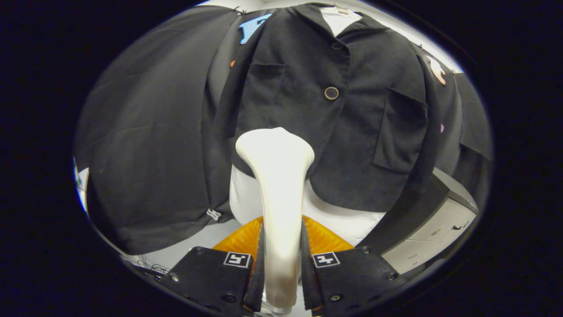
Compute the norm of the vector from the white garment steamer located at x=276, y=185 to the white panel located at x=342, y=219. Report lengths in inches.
6.5
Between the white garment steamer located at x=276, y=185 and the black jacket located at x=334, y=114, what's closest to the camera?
white garment steamer
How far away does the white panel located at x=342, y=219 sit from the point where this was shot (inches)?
8.4
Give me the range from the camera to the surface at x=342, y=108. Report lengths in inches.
7.7
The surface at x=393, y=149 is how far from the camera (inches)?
7.1
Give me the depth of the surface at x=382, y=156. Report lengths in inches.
7.4
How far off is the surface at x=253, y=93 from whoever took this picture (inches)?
8.8
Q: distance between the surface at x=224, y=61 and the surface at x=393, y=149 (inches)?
37.6
